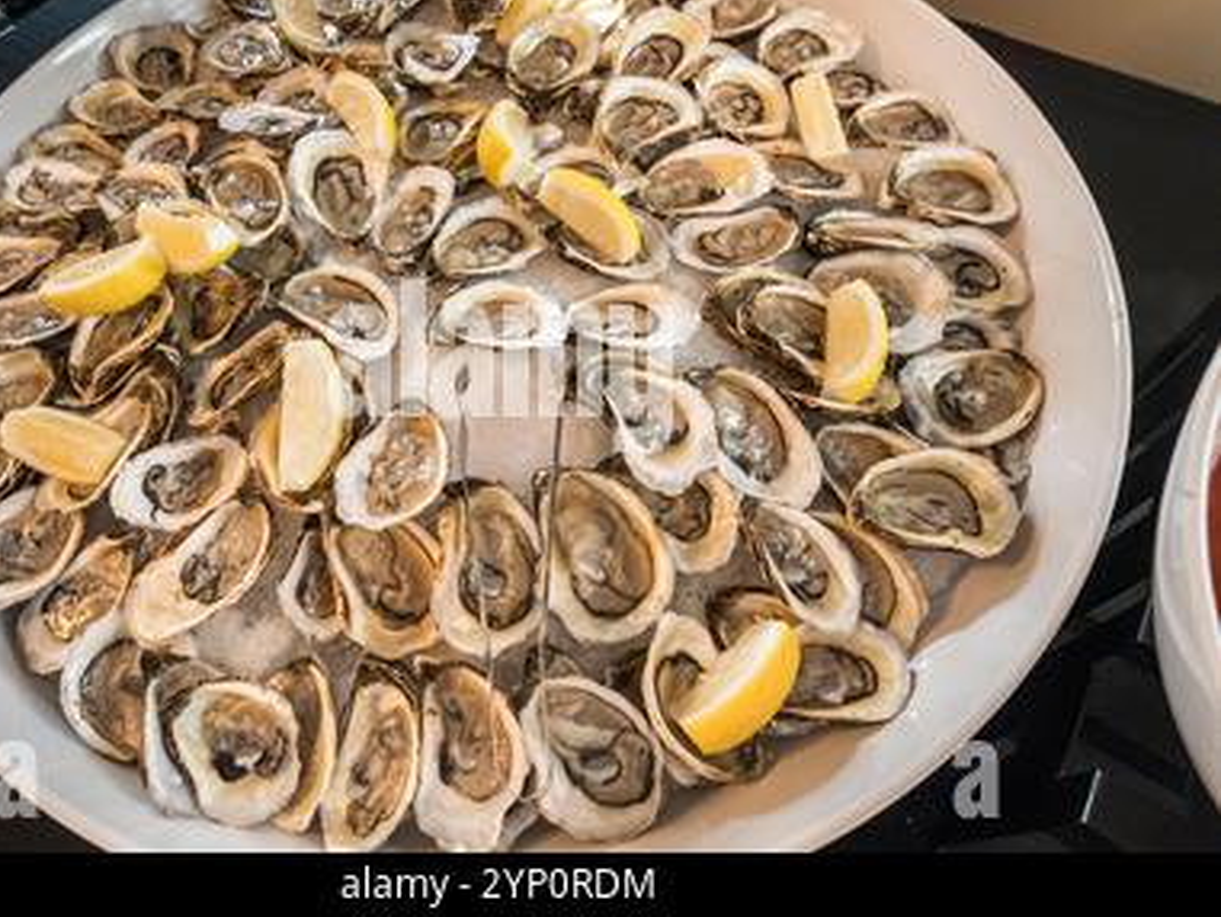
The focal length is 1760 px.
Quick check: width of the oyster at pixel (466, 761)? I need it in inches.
Around 1.7 inches, I'd say.
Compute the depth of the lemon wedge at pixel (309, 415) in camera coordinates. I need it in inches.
It's roughly 30.8 inches from the lens.
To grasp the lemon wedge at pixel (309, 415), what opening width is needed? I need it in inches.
About 1.2 inches, judging by the image.
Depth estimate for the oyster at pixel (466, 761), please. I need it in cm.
72.4 centimetres from the camera.
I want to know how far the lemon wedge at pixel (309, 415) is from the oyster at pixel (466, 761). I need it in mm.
Straight line: 169 millimetres.
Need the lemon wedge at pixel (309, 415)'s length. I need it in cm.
6.7 centimetres.
